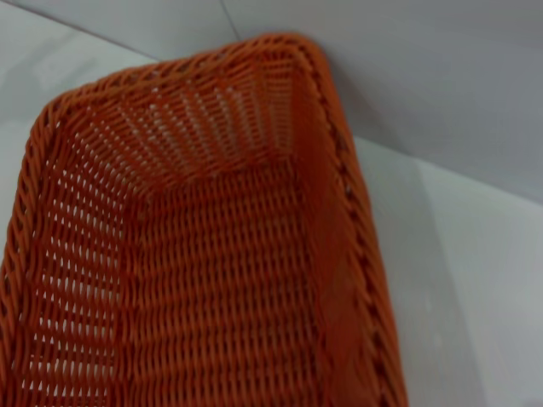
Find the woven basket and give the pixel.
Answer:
[211, 272]

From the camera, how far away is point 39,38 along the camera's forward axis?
549 millimetres

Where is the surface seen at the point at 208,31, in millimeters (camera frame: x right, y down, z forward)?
(-44, -120, 362)

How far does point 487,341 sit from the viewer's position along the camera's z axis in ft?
0.965

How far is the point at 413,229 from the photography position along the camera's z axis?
33.5 cm

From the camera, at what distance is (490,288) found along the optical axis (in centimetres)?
30.5

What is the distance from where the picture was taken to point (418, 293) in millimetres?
317

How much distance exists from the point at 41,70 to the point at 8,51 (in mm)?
67

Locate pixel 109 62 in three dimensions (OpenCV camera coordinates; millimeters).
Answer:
(-152, -133, 492)

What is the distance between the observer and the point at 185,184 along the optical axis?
40.8 centimetres

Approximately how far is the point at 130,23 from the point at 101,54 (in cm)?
8.5

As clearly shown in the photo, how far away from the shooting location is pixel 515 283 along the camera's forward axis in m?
0.302

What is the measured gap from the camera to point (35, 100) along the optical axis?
0.503 meters
